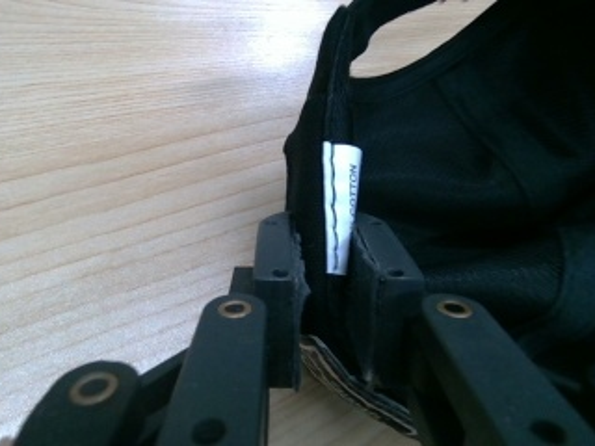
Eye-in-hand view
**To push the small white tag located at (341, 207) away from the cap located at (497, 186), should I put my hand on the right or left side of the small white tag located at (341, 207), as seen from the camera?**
Right.

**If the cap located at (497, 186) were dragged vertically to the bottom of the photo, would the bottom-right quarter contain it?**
Yes.

